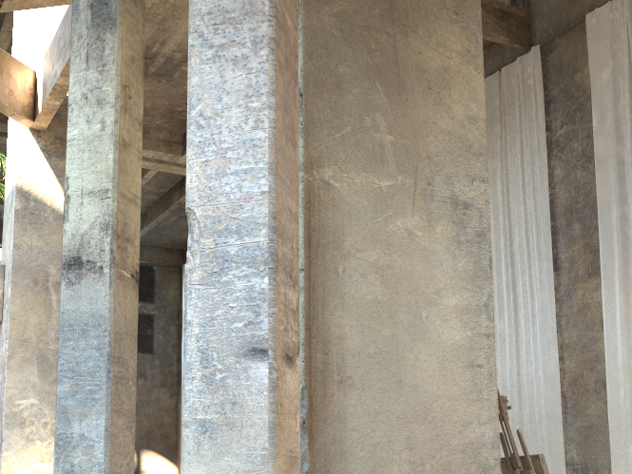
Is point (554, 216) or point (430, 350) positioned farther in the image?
point (554, 216)

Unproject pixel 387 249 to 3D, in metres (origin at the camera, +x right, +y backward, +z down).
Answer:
(0.33, -3.97, 0.06)

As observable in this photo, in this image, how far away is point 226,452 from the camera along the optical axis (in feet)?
8.55

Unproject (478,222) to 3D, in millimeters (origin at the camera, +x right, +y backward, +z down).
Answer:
(809, -4303, -64)

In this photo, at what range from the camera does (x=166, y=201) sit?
2339 cm

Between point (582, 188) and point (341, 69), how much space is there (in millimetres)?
10536

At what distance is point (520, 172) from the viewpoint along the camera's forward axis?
48.6ft

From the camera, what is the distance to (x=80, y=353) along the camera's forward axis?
14.1ft

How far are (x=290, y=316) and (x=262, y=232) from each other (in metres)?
0.32

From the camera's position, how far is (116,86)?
15.4 ft

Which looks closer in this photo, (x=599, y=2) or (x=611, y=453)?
(x=611, y=453)

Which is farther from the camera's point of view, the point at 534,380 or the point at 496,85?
the point at 496,85

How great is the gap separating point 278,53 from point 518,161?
12446mm

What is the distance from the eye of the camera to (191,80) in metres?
3.01

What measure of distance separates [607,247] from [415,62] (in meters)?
9.49

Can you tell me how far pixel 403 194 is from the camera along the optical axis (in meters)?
4.10

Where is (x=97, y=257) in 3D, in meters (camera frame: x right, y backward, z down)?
(-1.17, -4.43, 0.11)

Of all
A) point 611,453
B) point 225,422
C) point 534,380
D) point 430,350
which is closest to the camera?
point 225,422

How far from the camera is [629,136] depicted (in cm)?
1291

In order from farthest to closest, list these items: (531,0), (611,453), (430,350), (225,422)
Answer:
1. (531,0)
2. (611,453)
3. (430,350)
4. (225,422)

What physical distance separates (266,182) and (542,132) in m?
12.5

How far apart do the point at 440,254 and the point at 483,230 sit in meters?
0.31

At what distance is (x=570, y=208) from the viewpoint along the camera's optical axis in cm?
1395
